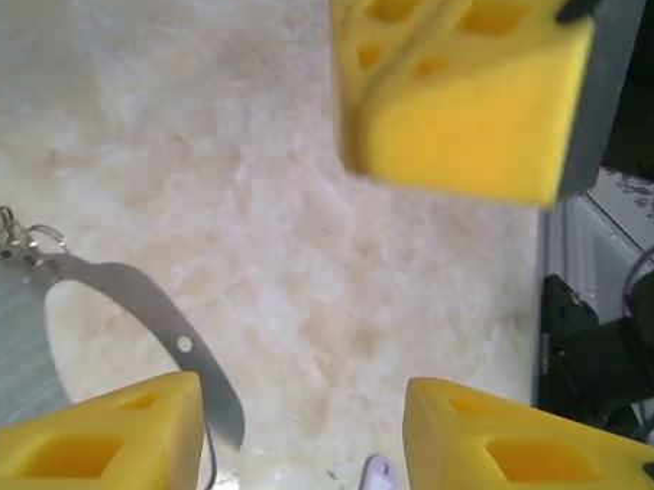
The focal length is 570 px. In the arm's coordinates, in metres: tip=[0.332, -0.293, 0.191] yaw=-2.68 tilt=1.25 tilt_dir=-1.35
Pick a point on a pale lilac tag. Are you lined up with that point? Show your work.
Pale lilac tag: at (371, 489)
Going straight down, the gripper lands: below the image
Gap right in the image ≈ 0.169 m
Gap up in the image ≈ 0.044 m
Image right, in the arm's axes = (cos(yaw), sin(yaw)) = (cos(-2.68), sin(-2.68)) = (-0.895, -0.445)
Image up, in the arm's axes = (-sin(yaw), cos(yaw)) = (0.445, -0.895)
Move = gap right × image right + gap up × image up = 0.169 × (-0.895, -0.445) + 0.044 × (0.445, -0.895) = (-0.132, -0.115) m
Target = tip + move = (0.332, -0.293) + (-0.132, -0.115) = (0.200, -0.408) m
Length of the move = √((-0.132)² + (-0.115)²) = 0.175 m
Lined up (within 0.02 m)? 0.175 ≥ 0.02, so no
